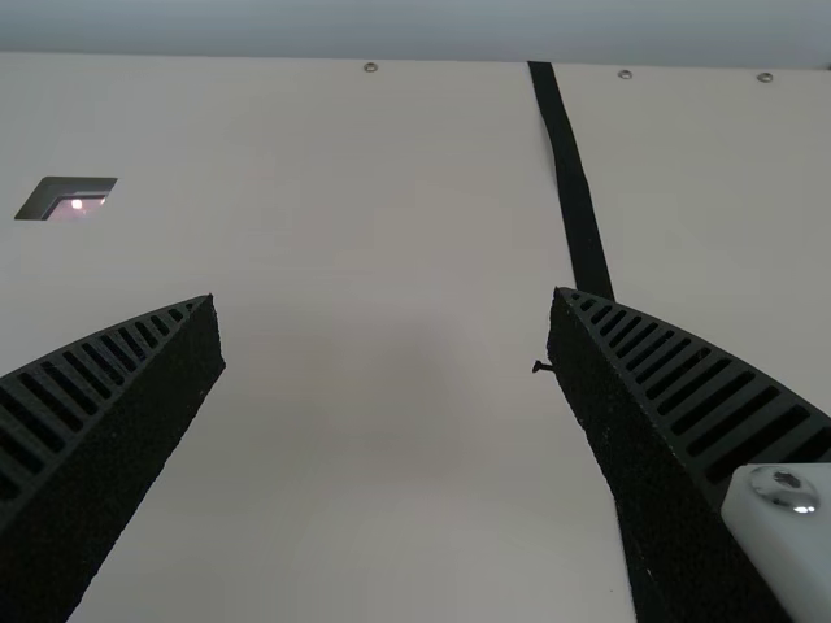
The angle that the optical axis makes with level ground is 54°.
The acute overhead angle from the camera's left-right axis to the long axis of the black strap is 89°.
